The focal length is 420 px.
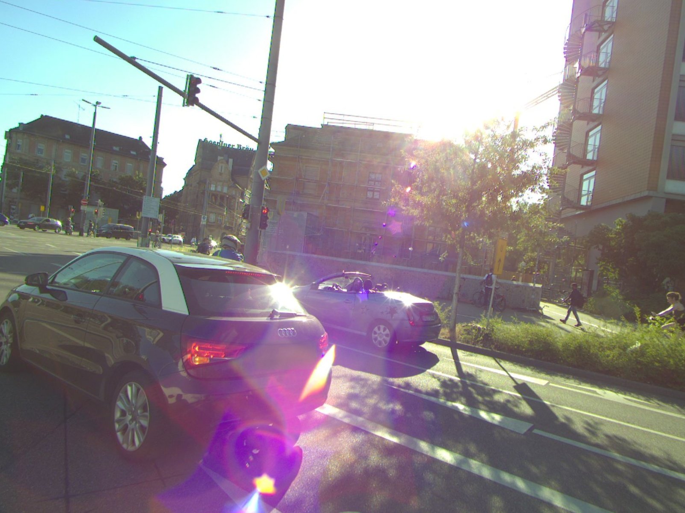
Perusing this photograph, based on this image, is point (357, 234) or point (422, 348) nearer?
point (422, 348)

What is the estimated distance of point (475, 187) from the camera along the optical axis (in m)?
10.9

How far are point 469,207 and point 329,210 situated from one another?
30.3m

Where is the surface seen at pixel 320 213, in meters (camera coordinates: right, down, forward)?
(-2.02, -3.87, 40.42)

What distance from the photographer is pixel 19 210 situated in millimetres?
78515

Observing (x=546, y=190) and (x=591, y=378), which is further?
(x=546, y=190)

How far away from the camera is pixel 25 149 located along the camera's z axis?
78541 mm

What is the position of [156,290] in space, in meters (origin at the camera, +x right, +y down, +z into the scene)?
(-1.43, 0.25, 3.32)

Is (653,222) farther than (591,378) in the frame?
Yes

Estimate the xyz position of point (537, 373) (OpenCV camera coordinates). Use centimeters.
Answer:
(385, 222, 806)

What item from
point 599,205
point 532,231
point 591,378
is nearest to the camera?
point 591,378

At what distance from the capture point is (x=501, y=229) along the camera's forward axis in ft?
33.0

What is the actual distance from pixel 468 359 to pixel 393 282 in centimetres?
1319

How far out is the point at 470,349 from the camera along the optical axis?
31.5 ft

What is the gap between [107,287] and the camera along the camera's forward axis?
11.5 feet

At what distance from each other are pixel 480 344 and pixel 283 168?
33877mm

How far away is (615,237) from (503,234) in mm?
19726

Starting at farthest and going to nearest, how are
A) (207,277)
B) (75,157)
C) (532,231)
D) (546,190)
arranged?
(75,157) > (532,231) > (546,190) > (207,277)

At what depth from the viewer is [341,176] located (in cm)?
4023

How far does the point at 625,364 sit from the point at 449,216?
4.90m

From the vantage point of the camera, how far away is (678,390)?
7521 mm

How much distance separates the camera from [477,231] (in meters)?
10.3

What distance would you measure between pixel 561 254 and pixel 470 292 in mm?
19553
